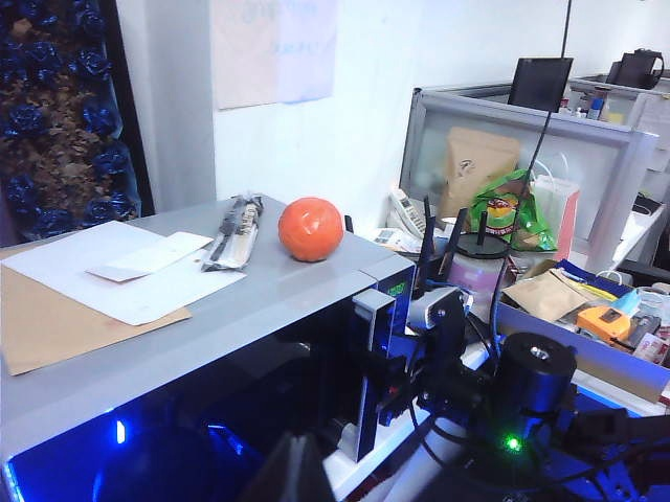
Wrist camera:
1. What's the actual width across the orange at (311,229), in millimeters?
approx. 75 mm
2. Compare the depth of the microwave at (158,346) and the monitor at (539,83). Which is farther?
the monitor
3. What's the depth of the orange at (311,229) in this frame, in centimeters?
approx. 52.7 cm
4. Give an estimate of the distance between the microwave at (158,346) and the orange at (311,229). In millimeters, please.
approx. 203 mm
